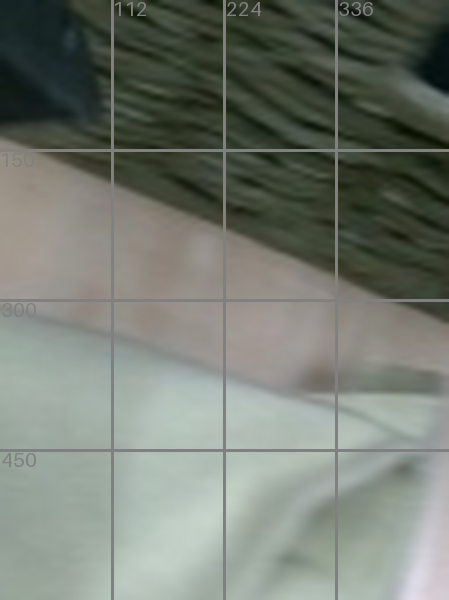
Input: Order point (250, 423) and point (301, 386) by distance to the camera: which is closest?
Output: point (250, 423)
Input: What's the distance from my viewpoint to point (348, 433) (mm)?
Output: 178 millimetres
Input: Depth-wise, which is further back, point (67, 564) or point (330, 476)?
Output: point (330, 476)
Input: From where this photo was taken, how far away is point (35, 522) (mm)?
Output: 150 millimetres
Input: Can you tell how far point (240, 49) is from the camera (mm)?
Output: 160 millimetres
